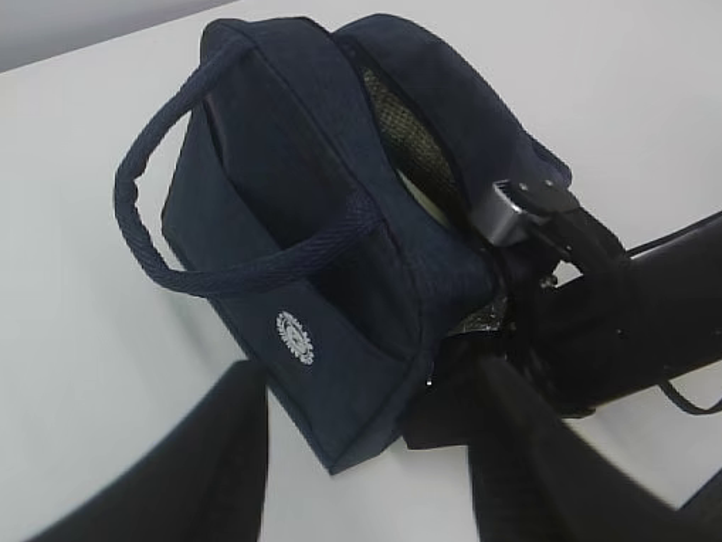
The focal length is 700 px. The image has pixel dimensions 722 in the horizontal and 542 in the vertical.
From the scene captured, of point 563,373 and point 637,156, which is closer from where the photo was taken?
point 563,373

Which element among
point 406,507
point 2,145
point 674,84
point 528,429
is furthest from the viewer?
point 674,84

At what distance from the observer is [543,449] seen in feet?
0.294

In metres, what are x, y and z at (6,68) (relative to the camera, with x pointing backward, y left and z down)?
(-0.582, 0.299, -0.170)

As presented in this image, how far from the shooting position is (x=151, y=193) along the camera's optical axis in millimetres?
518

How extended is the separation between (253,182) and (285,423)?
0.173m

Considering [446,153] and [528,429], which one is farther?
[446,153]

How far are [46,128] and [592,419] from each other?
0.453 meters

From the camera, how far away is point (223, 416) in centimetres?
9.7

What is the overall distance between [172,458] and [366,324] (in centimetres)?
22.1

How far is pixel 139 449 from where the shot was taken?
420mm

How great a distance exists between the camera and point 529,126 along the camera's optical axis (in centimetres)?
60.9

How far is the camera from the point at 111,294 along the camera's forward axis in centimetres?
47.0

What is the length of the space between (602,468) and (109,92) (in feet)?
1.844

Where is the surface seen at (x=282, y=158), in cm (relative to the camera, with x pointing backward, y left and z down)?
(-30.9, 3.5, -5.1)

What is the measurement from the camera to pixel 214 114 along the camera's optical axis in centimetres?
33.6

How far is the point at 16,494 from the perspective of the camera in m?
0.398

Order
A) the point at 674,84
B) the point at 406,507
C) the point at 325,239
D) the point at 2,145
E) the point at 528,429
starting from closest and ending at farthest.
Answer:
the point at 528,429 → the point at 325,239 → the point at 406,507 → the point at 2,145 → the point at 674,84

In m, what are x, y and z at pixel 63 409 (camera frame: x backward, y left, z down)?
(-0.426, 0.178, 0.082)

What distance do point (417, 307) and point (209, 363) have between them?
21.3cm

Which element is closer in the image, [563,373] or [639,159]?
[563,373]

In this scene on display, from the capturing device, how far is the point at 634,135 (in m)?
0.621

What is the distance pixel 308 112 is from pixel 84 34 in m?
0.403
